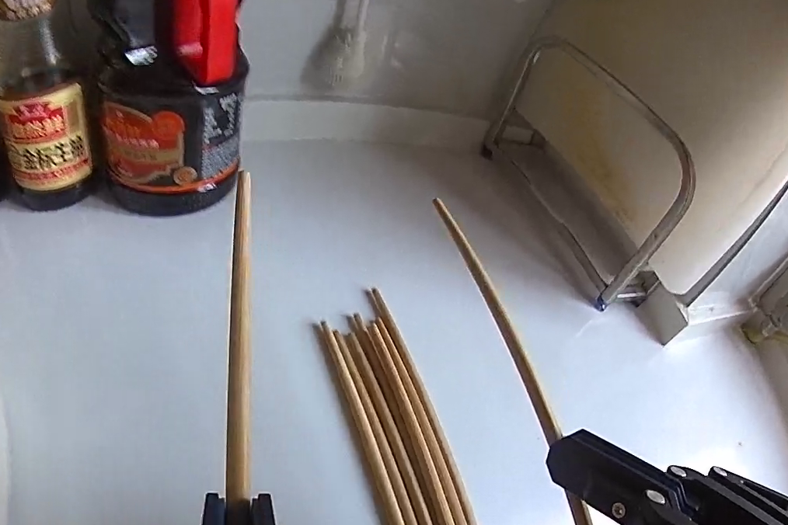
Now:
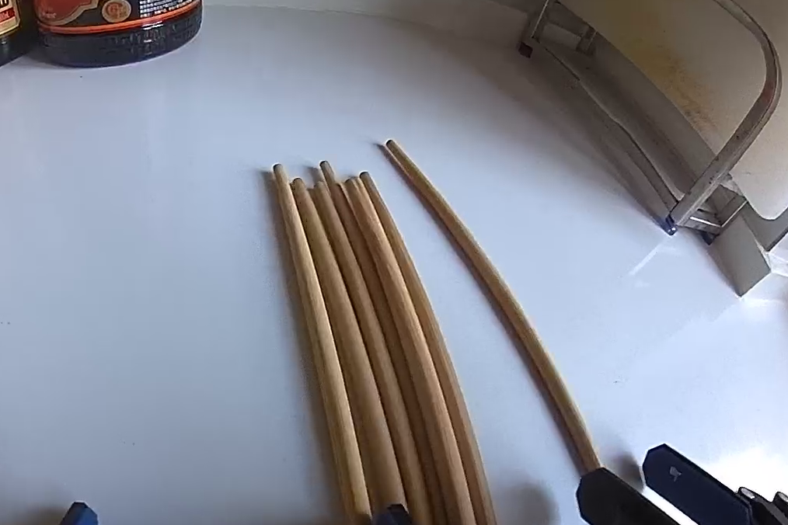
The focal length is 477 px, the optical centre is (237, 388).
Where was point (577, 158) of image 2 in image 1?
[528, 264]
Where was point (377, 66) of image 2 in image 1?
[376, 206]
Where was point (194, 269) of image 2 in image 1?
[284, 408]
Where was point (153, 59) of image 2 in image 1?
[205, 209]
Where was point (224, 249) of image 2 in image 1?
[299, 391]
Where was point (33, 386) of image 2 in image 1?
[197, 494]
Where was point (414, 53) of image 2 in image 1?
[402, 184]
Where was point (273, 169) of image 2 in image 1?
[321, 324]
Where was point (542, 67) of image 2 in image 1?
[501, 167]
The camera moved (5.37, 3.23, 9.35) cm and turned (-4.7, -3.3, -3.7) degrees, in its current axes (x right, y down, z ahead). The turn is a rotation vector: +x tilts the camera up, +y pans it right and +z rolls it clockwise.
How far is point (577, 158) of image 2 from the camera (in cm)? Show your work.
In image 1: (528, 264)
Lens distortion: too large to triangulate
Depth ~ 21.8 cm
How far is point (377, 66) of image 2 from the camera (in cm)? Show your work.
In image 1: (376, 206)
Lens distortion: too large to triangulate
Depth ~ 23.1 cm
